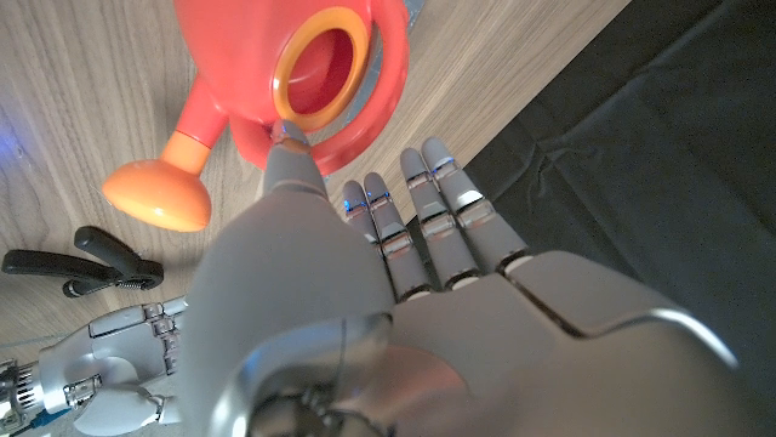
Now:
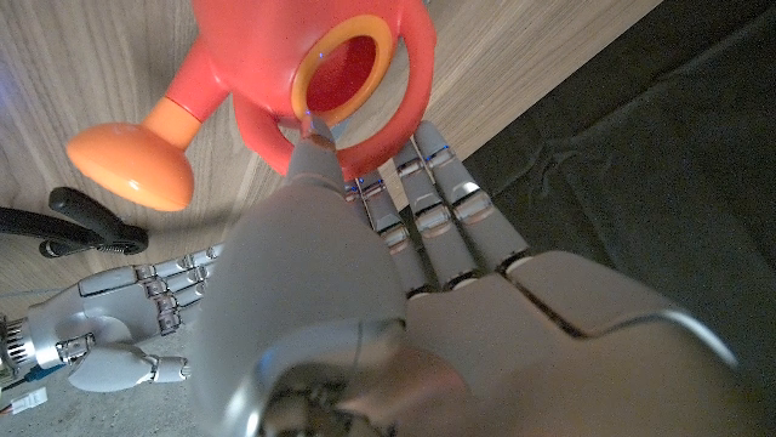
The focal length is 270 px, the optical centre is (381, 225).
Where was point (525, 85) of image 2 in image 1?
[511, 93]
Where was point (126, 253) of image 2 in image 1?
[143, 288]
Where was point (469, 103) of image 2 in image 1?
[460, 115]
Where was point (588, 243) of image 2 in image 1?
[591, 235]
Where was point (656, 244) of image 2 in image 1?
[658, 228]
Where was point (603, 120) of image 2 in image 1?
[589, 117]
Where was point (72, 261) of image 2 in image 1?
[91, 301]
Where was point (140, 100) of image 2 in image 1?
[158, 137]
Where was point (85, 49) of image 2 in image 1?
[112, 95]
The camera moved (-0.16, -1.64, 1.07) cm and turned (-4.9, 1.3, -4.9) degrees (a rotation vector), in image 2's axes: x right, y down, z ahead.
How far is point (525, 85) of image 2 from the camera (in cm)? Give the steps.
In image 1: (511, 93)
Lens distortion: small, but non-square pixels can throw off triangulation
Depth by eye ≈ 35.7 cm
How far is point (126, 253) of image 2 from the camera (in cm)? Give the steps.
In image 1: (143, 288)
Lens distortion: small
Corrected for the turn = (143, 288) rotated by (4.9, -1.3, 4.9) degrees = (132, 244)
Disparity in y = 244 - 253 = -9 px, too small to triangulate
Depth by eye ≈ 40.0 cm
